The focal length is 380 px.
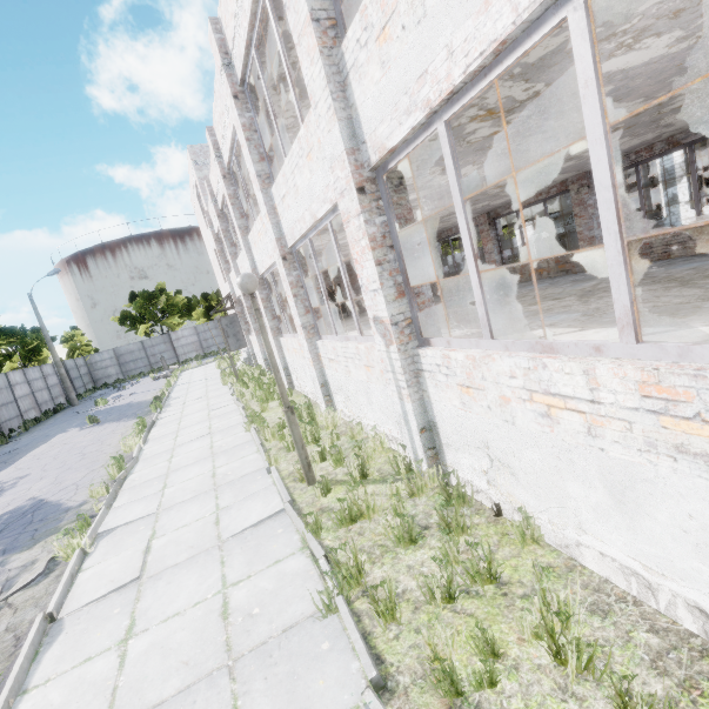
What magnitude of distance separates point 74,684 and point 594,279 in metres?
13.4

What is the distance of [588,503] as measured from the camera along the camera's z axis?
304 cm

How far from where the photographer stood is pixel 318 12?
4.17 metres

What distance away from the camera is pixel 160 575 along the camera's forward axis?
4812 mm

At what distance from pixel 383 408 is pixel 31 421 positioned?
27.6 metres

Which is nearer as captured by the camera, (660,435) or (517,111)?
(660,435)

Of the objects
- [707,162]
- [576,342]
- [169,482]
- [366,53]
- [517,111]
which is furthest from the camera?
[707,162]

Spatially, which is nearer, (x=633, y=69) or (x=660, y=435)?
(x=660, y=435)

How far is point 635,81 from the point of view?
16.2ft

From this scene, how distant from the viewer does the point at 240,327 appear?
2266 cm

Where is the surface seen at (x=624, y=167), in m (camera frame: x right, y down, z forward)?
(8.08, -5.58, 11.30)

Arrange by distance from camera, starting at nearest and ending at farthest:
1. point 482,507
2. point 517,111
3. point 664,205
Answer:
point 482,507 < point 517,111 < point 664,205

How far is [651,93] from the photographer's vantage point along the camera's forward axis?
18.6ft

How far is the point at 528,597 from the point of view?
3.14m

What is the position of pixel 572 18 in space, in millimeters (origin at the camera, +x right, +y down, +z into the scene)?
(1251, -1934, 2172)

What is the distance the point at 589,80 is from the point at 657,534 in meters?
2.93

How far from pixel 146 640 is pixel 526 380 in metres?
4.52

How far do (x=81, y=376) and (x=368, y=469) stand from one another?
138 feet

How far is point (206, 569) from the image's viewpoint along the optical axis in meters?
4.67

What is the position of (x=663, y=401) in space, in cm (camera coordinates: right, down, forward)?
(185, 28, 227)

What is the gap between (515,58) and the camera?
2.54m

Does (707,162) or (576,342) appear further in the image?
(707,162)

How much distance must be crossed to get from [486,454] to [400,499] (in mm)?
1279
